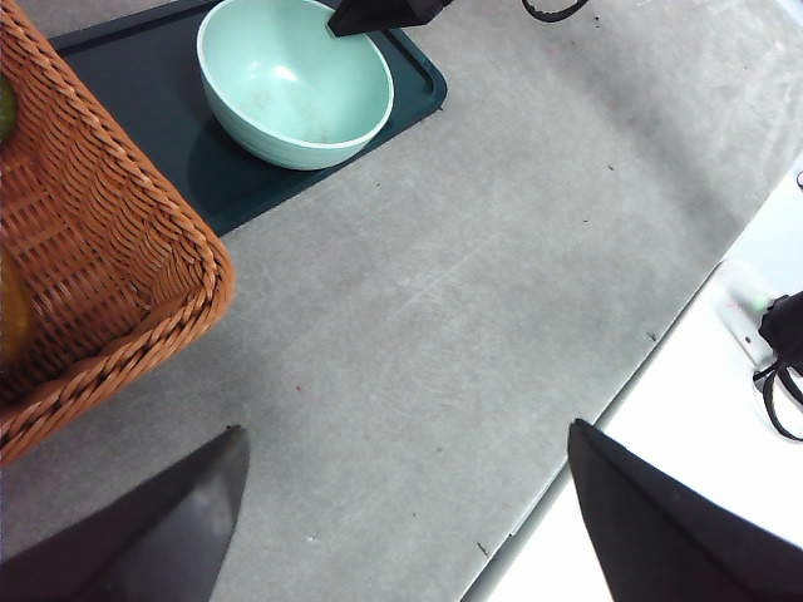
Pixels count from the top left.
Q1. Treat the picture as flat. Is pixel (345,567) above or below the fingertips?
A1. below

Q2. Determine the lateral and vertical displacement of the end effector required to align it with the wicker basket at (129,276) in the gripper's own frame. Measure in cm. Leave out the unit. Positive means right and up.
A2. (-15.2, -2.4)

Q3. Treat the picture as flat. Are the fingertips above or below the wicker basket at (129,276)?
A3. below

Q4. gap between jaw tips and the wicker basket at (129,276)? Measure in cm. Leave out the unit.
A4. 24.4

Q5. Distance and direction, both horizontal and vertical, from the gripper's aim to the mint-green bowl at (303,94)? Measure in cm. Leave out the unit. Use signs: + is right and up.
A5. (-7.8, 6.7)

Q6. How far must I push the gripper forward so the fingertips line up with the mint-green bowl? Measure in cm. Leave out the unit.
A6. 32.9

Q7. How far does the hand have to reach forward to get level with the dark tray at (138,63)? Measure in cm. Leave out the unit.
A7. 30.1

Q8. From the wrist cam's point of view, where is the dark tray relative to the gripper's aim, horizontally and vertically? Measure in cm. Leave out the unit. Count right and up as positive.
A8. (-17.9, 8.6)

